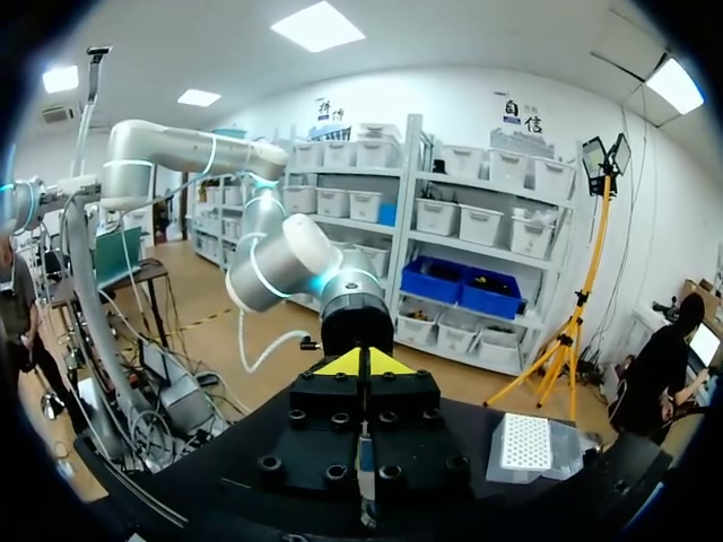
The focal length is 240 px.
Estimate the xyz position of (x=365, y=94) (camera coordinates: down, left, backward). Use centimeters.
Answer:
(-178.8, 1.0, -205.6)

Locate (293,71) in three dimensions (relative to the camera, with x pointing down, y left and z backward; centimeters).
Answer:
(-226.3, 86.3, -203.0)

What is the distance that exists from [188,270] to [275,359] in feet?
7.991

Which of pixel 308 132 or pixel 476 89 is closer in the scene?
pixel 476 89

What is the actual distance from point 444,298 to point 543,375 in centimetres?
117.4

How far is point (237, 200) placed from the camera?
8.413 feet

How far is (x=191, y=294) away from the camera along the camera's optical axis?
220.2cm

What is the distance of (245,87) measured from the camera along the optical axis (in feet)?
7.573

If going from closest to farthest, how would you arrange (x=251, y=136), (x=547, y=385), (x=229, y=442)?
(x=229, y=442) → (x=547, y=385) → (x=251, y=136)

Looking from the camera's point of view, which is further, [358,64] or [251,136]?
[251,136]

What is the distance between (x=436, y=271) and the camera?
72.12 inches

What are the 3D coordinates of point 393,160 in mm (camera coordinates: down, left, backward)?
(-832, -220, -1796)

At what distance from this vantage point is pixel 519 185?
48.77 inches

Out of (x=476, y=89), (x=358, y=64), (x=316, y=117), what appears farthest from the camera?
(x=316, y=117)

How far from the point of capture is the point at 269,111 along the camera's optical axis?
2735 mm

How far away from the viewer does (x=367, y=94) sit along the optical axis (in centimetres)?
204.4

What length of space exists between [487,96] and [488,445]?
2349mm

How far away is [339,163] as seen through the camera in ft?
5.999

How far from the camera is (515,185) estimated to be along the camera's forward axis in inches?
49.03

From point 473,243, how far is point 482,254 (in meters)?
0.563

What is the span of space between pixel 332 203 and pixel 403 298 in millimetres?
974

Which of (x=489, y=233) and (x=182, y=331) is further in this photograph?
(x=182, y=331)

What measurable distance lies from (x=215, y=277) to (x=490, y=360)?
328.2 centimetres
